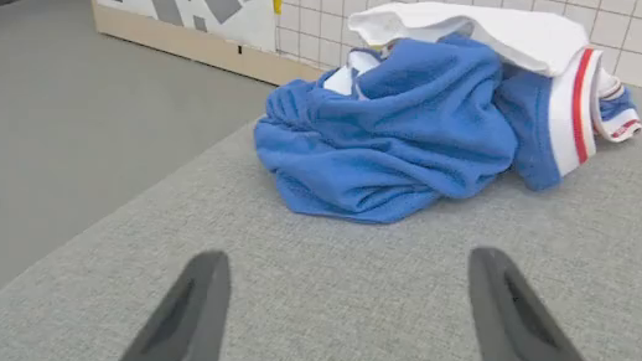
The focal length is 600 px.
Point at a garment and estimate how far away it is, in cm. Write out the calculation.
Pixel: (372, 150)
Edges: (271, 172), (493, 100)
Size in pixels = sqrt((493 - 271)^2 + (172 - 100)^2) = 233 px
True size ≈ 12.1 cm
Distance = focal length * true size / size in pixels = 600 * 12.1 / 233 = 31.2 cm
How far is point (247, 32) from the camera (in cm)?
126.9
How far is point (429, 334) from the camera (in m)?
0.249
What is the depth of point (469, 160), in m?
0.310
